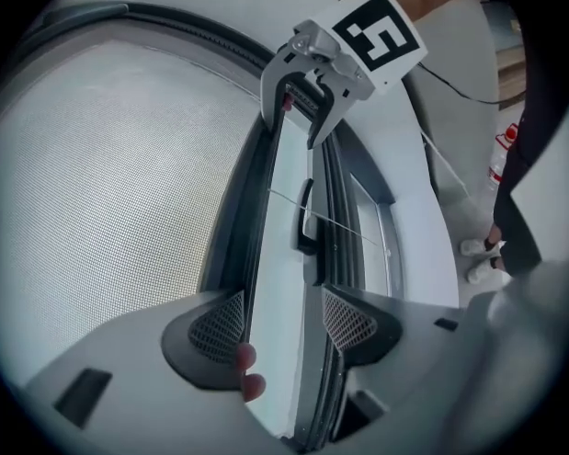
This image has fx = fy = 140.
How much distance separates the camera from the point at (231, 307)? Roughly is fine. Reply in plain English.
Around 73 millimetres.
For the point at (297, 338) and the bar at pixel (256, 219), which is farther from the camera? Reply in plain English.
That would be the point at (297, 338).
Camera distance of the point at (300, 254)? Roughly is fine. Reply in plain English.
Roughly 238 millimetres from the viewpoint.
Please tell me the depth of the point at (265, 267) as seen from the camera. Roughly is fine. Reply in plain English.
The camera is 192 millimetres from the point at (265, 267).
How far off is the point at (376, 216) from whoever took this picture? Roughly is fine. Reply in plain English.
It's roughly 750 millimetres from the lens.
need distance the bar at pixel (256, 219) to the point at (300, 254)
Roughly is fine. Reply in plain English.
That's roughly 146 millimetres.
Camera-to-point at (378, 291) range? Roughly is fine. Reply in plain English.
Looks like 546 millimetres.
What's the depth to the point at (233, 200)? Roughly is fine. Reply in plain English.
I'd estimate 105 millimetres.
